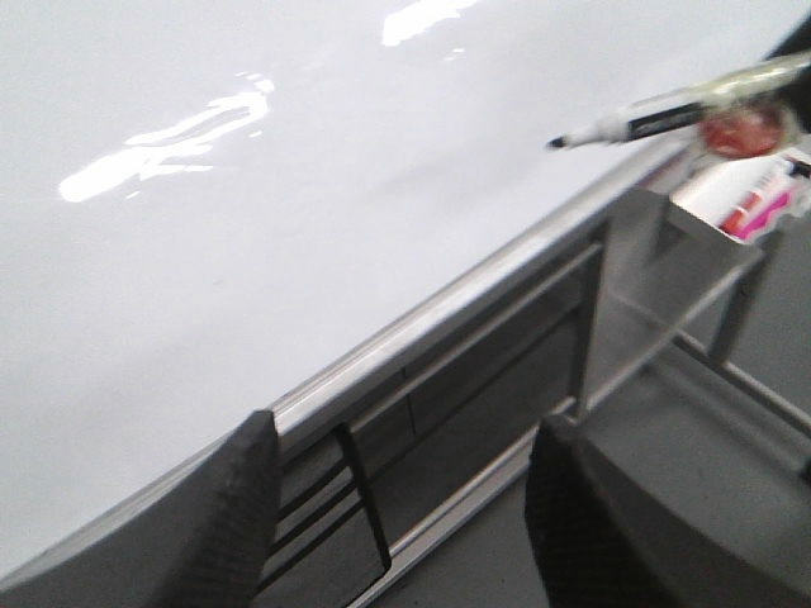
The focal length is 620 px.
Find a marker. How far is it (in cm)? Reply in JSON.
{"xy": [679, 108], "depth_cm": 24.0}
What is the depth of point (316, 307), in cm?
35.6
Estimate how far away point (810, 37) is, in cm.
23.7
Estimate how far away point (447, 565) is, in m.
1.054
